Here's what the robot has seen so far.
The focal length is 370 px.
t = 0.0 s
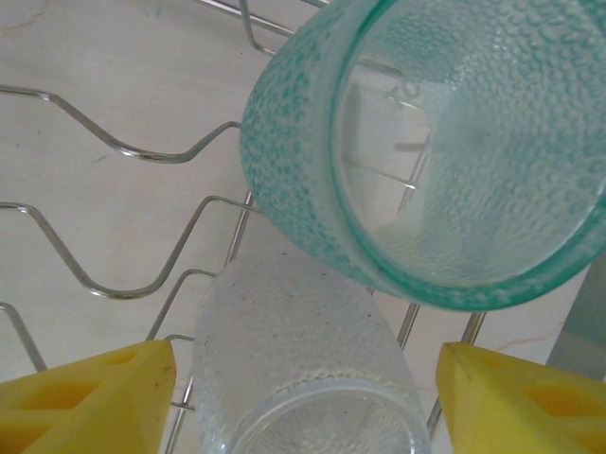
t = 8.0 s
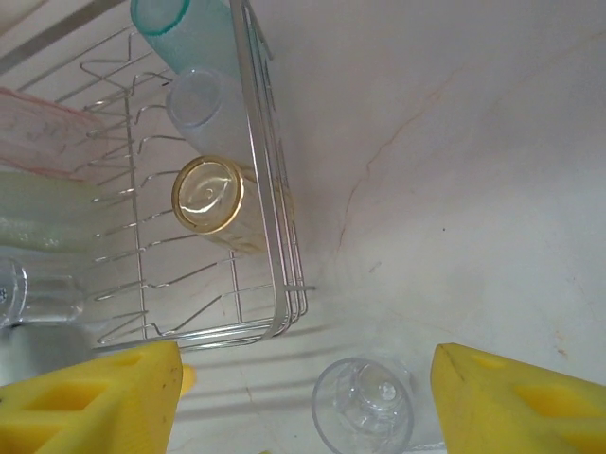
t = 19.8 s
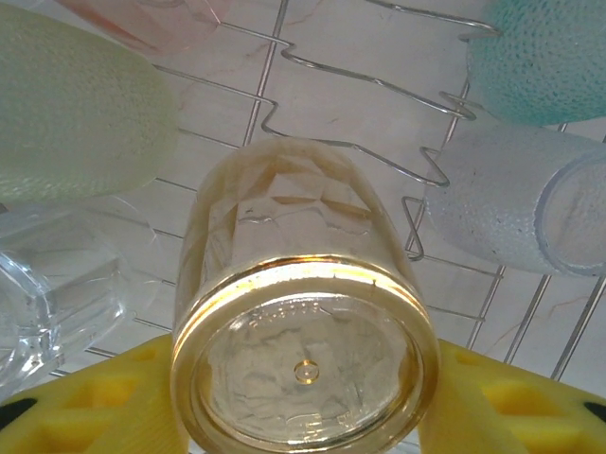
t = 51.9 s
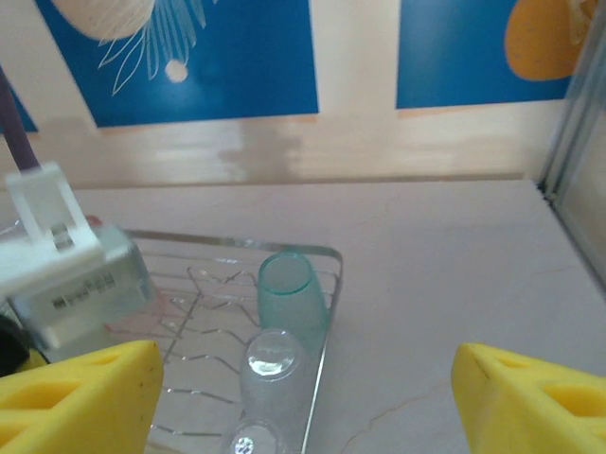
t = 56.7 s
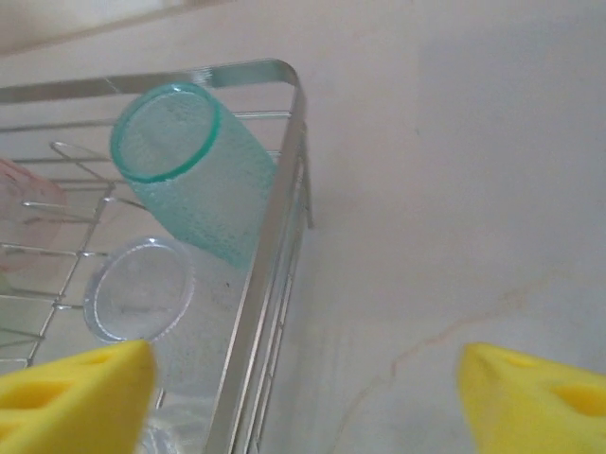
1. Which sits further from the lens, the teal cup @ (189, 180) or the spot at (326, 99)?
spot at (326, 99)
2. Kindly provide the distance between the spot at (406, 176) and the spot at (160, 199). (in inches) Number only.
6.9
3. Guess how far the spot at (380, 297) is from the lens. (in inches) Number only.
9.1
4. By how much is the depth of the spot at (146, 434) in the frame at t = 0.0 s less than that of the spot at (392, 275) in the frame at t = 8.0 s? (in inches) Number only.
8.7
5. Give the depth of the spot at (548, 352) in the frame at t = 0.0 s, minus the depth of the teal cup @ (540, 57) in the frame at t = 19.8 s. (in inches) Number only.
2.2
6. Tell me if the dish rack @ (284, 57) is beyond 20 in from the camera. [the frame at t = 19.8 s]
No.
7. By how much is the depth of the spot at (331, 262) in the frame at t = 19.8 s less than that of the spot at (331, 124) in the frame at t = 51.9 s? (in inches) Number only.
22.1
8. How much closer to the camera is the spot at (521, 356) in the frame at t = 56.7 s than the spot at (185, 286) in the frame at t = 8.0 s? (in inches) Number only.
11.7
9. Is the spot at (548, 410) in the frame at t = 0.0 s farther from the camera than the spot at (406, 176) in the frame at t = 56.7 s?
No.
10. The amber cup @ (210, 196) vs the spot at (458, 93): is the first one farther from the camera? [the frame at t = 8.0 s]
No.
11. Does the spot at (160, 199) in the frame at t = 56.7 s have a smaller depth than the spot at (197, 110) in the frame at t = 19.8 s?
Yes.
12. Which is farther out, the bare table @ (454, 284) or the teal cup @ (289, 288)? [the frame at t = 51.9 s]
bare table
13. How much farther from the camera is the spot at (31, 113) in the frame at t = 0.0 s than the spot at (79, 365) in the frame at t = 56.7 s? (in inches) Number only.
3.2
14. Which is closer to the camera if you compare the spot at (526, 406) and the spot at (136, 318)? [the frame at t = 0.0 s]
spot at (526, 406)
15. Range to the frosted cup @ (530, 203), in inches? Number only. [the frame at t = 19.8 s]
5.7
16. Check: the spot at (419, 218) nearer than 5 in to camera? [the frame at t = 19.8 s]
No.
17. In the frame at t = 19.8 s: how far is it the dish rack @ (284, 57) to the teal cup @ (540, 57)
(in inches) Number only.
5.3
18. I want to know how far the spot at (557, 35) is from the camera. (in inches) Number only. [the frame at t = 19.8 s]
5.5
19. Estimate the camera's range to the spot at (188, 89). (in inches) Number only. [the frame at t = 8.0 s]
10.7
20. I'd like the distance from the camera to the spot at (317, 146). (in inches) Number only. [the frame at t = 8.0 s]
13.4
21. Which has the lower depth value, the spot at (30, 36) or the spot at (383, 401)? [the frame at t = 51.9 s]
spot at (383, 401)
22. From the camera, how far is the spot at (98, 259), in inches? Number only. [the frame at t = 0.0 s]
6.7
